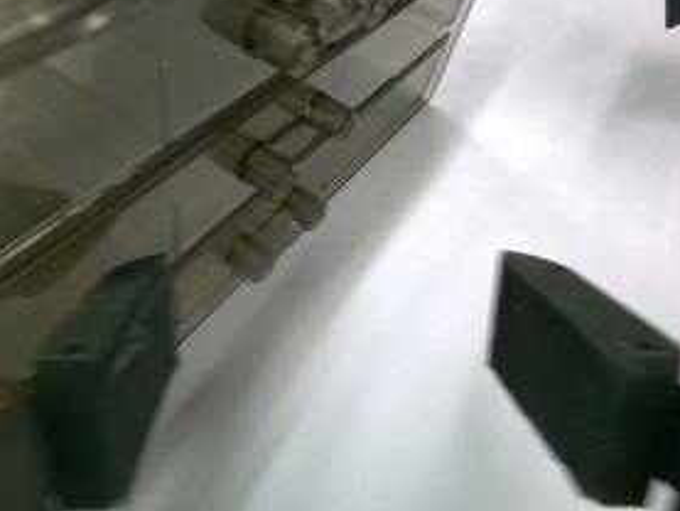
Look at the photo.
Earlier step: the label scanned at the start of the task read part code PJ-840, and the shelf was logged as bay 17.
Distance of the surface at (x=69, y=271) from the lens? 2.9 inches.
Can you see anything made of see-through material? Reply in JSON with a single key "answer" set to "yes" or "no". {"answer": "yes"}
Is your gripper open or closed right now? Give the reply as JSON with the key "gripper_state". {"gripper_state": "open"}
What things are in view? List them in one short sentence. I can see a smoky clear plastic unit with protruding handles, a white surface and my two black gripper fingers.
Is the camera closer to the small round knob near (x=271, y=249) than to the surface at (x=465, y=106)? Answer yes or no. Yes.
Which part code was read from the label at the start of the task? PJ-840
